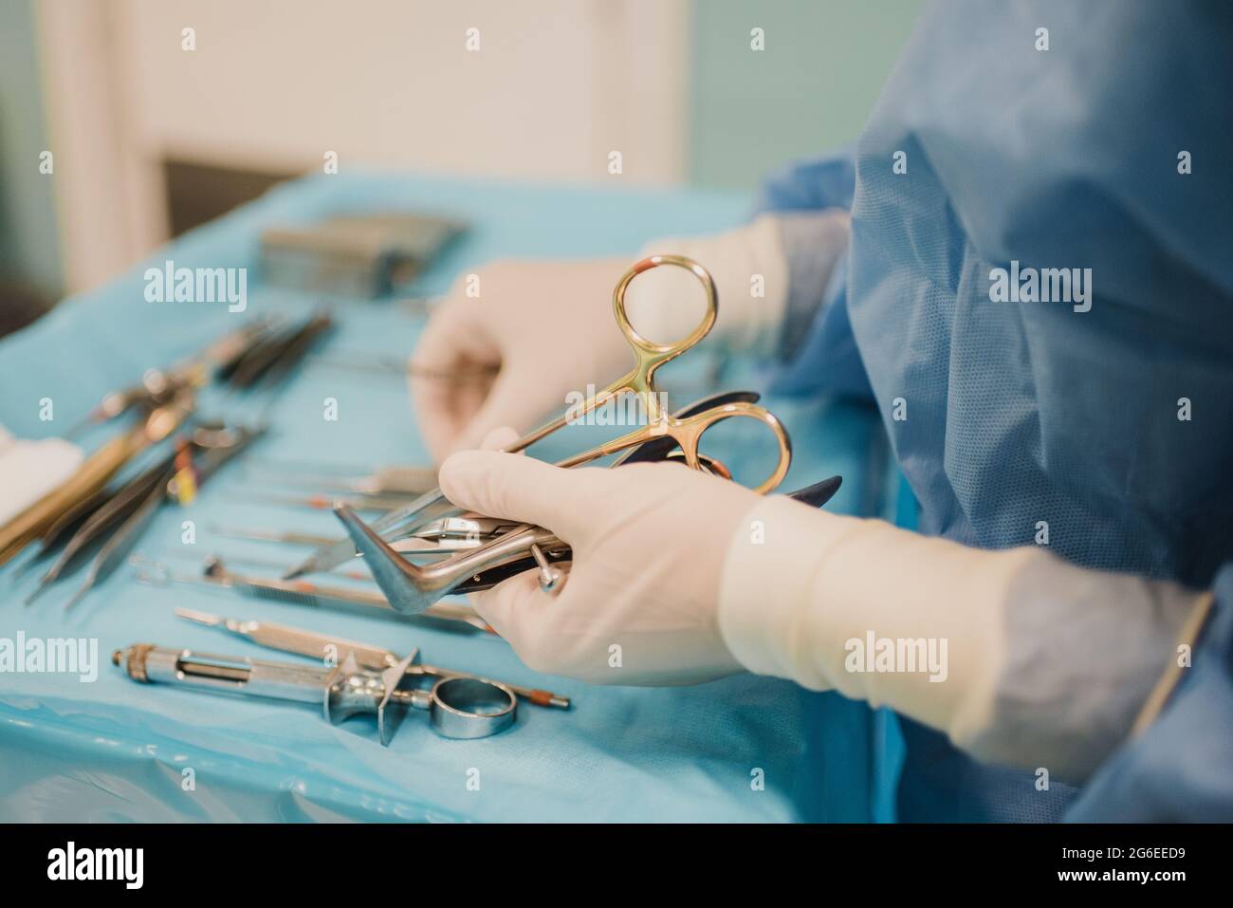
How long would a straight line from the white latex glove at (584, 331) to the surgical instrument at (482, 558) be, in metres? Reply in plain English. The direct distance between the white latex glove at (584, 331) and the surgical instrument at (482, 558) works out to 0.192 metres.
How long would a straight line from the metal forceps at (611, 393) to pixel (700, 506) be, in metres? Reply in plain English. The direct distance between the metal forceps at (611, 393) and pixel (700, 506) works out to 0.077 metres.
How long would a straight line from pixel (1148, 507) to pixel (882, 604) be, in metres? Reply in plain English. The direct distance between pixel (1148, 507) and pixel (882, 604) works out to 0.101 metres.
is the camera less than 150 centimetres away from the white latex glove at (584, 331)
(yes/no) Yes
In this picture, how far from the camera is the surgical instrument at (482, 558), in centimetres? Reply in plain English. The z-distance from the camera to the surgical instrument at (482, 558) is 50.4 centimetres.
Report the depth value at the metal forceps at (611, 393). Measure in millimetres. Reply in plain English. The estimated depth of the metal forceps at (611, 393) from the camera is 550 millimetres.
